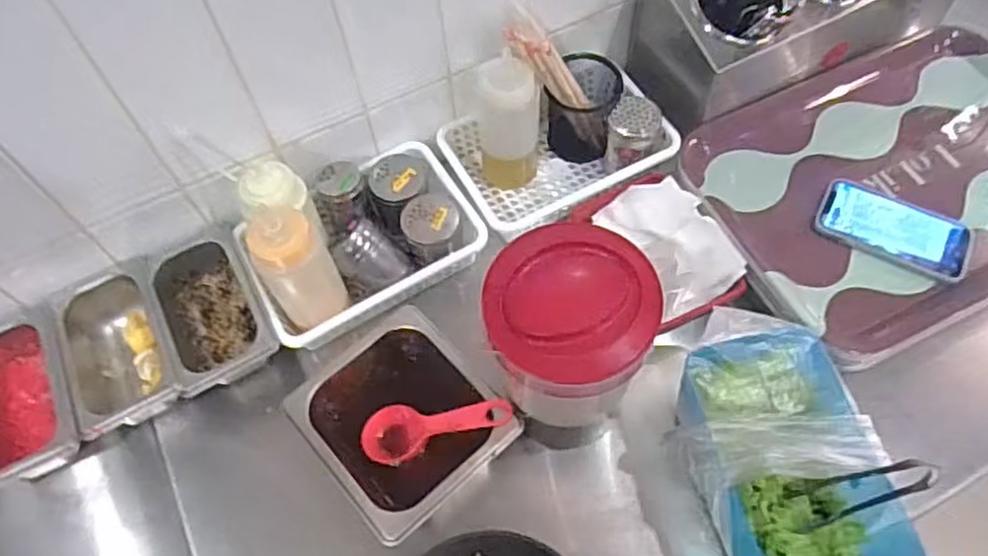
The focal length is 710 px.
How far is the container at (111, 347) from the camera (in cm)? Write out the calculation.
Edges: (99, 277), (133, 425)
Physical size parallel to the image plane ≈ 15.9 cm
Apparent size = √((133 - 99)² + (425 - 277)²) = 152 px
Distance from the camera = focal length · physical size / apparent size = 710 · 15.9 / 152 = 74.3 cm
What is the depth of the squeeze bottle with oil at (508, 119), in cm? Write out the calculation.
Edges: (507, 48), (507, 190)
Physical size parallel to the image plane ≈ 15.9 cm
Apparent size = 190 - 48 = 142 px
Distance from the camera = focal length · physical size / apparent size = 710 · 15.9 / 142 = 79.5 cm
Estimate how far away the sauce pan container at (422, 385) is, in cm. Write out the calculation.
Edges: (345, 351), (457, 491)
Physical size parallel to the image plane ≈ 18.0 cm
Apparent size = √((457 - 345)² + (491 - 351)²) = 179 px
Distance from the camera = focal length · physical size / apparent size = 710 · 18.0 / 179 = 71.4 cm
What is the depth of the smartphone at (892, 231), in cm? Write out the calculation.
Edges: (821, 202), (969, 257)
Physical size parallel to the image plane ≈ 16.6 cm
Apparent size = √((969 - 821)² + (257 - 202)²) = 158 px
Distance from the camera = focal length · physical size / apparent size = 710 · 16.6 / 158 = 74.6 cm
